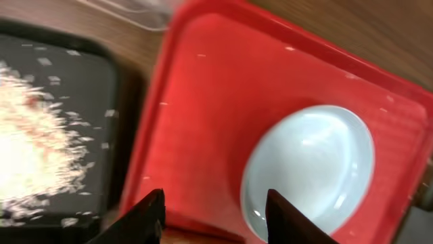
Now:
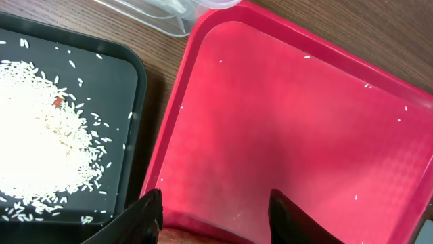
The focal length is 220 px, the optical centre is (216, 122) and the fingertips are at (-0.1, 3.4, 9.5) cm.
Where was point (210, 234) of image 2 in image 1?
[199, 231]
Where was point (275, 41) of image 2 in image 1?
[256, 33]
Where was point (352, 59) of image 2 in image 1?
[335, 50]
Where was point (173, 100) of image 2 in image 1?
[153, 97]
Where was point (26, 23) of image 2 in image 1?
out of view
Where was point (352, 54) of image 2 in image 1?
[333, 44]
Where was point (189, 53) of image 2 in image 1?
[166, 47]
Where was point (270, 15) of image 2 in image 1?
[249, 6]
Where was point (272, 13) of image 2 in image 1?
[252, 4]
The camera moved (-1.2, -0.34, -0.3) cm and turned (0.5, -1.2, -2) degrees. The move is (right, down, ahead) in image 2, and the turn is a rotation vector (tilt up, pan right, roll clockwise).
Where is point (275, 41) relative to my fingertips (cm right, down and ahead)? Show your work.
Match in image 1: (256, 33)
Lens distortion: small
With the camera's turn undone = (256, 33) rotated by (-0.5, 1.2, 2) degrees = (264, 36)
Parallax in x = 264 - 275 = -11 px
Pixels from centre = 264 - 216 = 48 px
Depth = (focal length × move right - pixels from centre × move ahead) / parallax = (220 × (-1.2) - 48 × (-0.3)) / (-11) = (-264 - (-14.4)) / (-11) = -249.6 / (-11) = 22.7 cm
Right of the camera = (x - centre x) × depth / focal length = (275 - 216) × 22.7 / 220 = 6.1 cm
Down from the camera = (y - centre y) × depth / focal length = (41 - 122) × 22.7 / 220 = -8.4 cm
Offset = (right, down, depth) - fingertips = (6.1, -8.4, 22.7) - (-0.1, 3.4, 9.5) = (6.2, -11.8, 13.2) cm
Is that point where the fingertips would close? no
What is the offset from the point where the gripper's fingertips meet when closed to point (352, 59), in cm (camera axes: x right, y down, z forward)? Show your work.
Match in image 1: (335, 50)
Lens distortion: small
With the camera's turn undone = (335, 50) rotated by (-0.5, 1.2, 2) degrees = (343, 56)
Parallax in x = 343 - 352 = -9 px, too small to triangulate
Depth ≈ 23.8 cm
Right of the camera ≈ 14.9 cm
Down from the camera ≈ -6.9 cm
Offset = (right, down, depth) - fingertips = (14.9, -6.9, 23.8) - (-0.1, 3.4, 9.5) = (15.0, -10.3, 14.3) cm
Is that point where the fingertips would close? no
